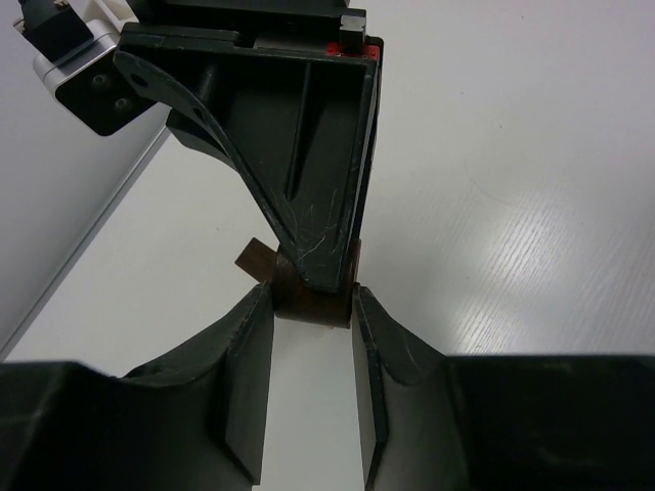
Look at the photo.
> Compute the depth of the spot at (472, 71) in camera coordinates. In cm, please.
About 47.5 cm.
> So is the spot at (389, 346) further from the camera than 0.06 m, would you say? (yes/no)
yes
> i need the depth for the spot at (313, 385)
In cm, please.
Maybe 39.6 cm.
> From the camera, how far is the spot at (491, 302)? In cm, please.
That's 36.8 cm.
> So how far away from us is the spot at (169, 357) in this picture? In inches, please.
That's 3.3 in.
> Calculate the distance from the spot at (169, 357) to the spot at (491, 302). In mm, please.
The distance is about 338 mm.
